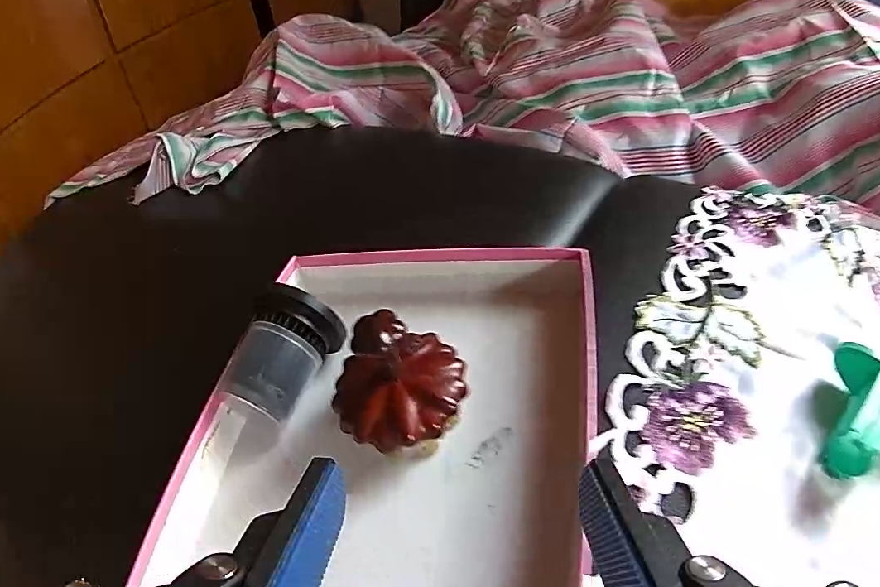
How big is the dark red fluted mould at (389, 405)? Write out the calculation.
Physical span ~ 5.9 cm
Endpoints: (371, 446), (423, 333)
Span in the image = sqrt((423 - 371)**2 + (446 - 333)**2) = 124 px
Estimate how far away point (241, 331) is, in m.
0.337
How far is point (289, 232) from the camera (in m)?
0.415
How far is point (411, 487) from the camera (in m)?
0.228
